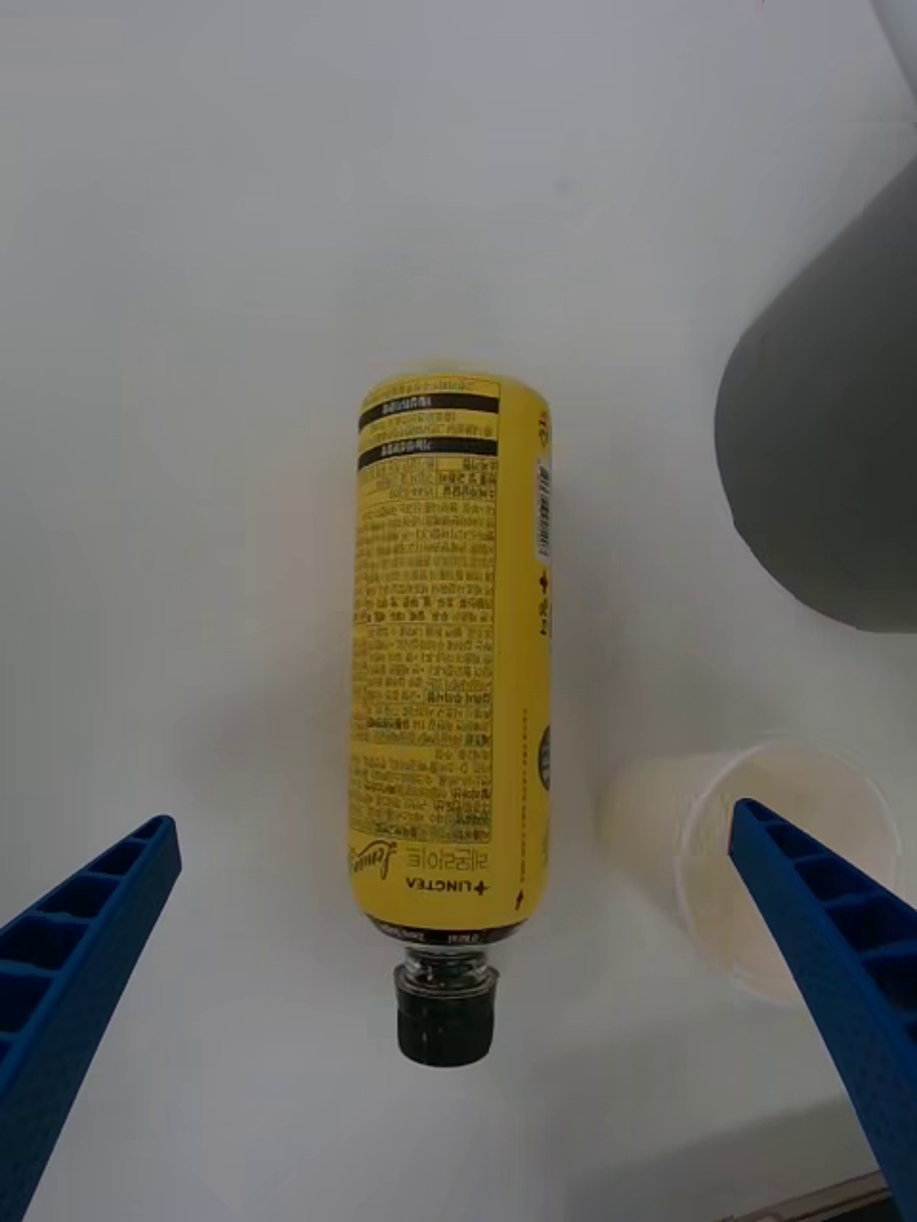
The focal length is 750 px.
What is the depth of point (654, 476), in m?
0.301
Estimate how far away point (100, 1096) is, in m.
0.239
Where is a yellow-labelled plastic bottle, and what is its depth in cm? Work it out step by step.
Position in the image: (449, 736)
Edges: (446, 1064), (454, 371)
Span in pixels = sqrt((454 - 446)**2 + (1064 - 371)**2) = 693 px
Real span ~ 20.3 cm
Distance from the camera = focal length * real span / span in pixels = 750 * 20.3 / 693 = 22.0 cm
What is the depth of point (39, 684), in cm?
24.8
